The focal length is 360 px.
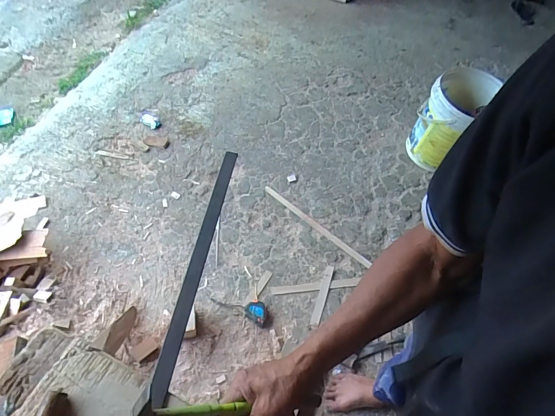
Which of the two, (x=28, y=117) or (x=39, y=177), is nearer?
(x=39, y=177)

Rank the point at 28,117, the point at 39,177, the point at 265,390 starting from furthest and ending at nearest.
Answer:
the point at 28,117 → the point at 39,177 → the point at 265,390

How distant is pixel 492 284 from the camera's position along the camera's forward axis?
1.051 ft

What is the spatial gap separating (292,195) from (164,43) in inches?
44.45

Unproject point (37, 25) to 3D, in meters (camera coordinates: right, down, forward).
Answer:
(-1.382, -1.052, 2.096)

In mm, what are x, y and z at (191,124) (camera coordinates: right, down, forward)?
(-404, -395, 1717)

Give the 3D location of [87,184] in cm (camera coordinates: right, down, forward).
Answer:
(-79.1, -9.8, 151.6)

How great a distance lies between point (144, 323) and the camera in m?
1.241

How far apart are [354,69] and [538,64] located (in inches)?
74.18

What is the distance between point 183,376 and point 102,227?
0.663m

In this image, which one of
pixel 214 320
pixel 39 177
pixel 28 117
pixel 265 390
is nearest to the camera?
pixel 265 390

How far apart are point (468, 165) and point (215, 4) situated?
2.183 metres

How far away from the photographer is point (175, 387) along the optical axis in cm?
114.3

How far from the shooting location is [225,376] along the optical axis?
1.175 m

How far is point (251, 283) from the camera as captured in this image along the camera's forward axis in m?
1.342

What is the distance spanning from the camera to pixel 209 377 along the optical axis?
1.175 metres

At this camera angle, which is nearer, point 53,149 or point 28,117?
point 53,149

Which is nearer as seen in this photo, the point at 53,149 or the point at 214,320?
the point at 214,320

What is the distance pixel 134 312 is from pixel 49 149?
34.77 inches

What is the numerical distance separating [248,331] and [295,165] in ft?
2.462

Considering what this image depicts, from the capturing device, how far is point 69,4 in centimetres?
219.6

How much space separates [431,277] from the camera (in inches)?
17.44

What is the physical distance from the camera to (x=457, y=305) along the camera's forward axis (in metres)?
0.468
